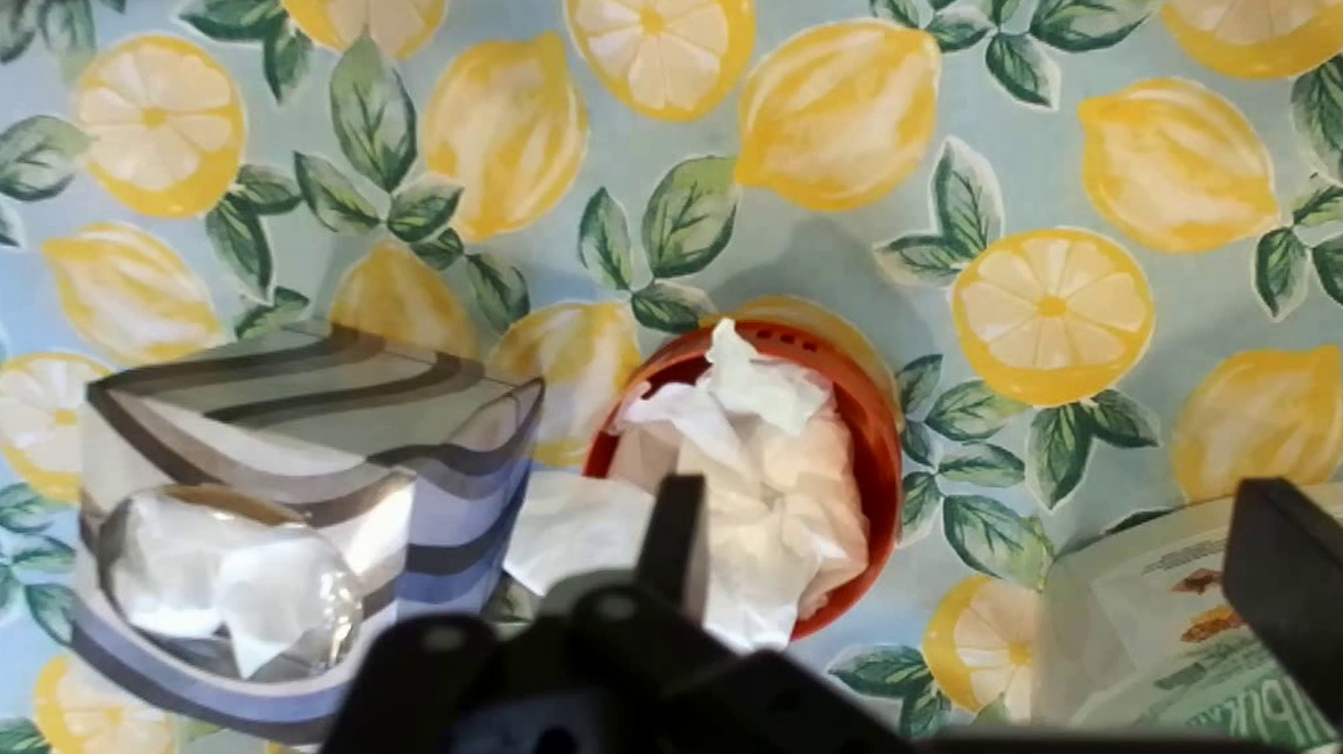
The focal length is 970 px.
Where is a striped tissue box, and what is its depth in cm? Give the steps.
Location: (361, 429)
Edges: (82, 477), (496, 580)
Apparent span = √((496 − 82)² + (580 − 477)²) = 427 px
Actual span ≈ 15.0 cm
Depth = focal length × actual span / apparent span = 970 × 15.0 / 427 = 34.1 cm
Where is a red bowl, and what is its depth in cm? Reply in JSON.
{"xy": [876, 429], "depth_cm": 36.9}
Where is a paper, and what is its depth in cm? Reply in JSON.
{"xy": [787, 559], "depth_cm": 36.8}
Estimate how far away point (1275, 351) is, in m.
0.397
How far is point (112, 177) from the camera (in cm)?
42.1
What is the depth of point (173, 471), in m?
0.304
